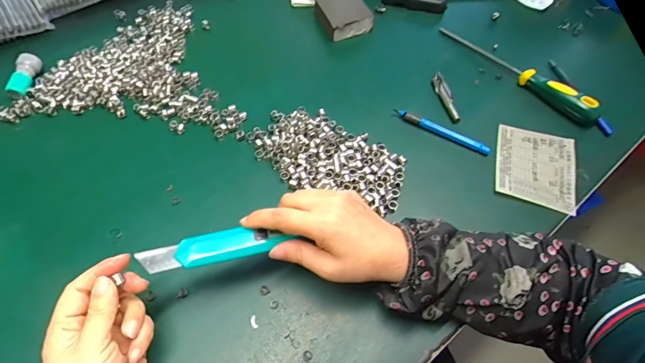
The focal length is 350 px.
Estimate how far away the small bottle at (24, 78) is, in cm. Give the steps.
Edge pixels: (36, 55), (11, 96)
True size across the view ~ 6.2 cm
Size in pixels = sqrt((36 - 11)**2 + (96 - 55)**2) = 48 px
Distance from the camera = focal length * true size / size in pixels = 350 * 6.2 / 48 = 45.2 cm
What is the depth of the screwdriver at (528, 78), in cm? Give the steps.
Edge pixels: (439, 31), (599, 112)
True size across the view ~ 24.7 cm
Size in pixels = sqrt((599 - 439)**2 + (112 - 31)**2) = 179 px
Distance from the camera = focal length * true size / size in pixels = 350 * 24.7 / 179 = 48.3 cm
